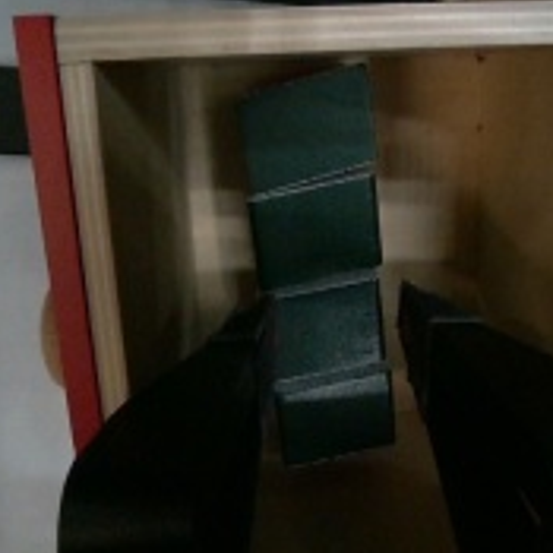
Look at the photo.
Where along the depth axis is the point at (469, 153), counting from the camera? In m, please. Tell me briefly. The point at (469, 153) is at a depth of 0.170 m.
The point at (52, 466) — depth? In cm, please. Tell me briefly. The camera is separated from the point at (52, 466) by 19.4 cm.
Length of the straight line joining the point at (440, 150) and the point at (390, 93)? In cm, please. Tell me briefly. The distance from the point at (440, 150) to the point at (390, 93) is 2.4 cm.
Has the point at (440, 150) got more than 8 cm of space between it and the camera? yep
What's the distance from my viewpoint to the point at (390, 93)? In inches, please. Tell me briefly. The point at (390, 93) has a depth from the camera of 6.5 in.
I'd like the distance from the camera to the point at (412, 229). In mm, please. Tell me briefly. The point at (412, 229) has a depth from the camera of 176 mm.
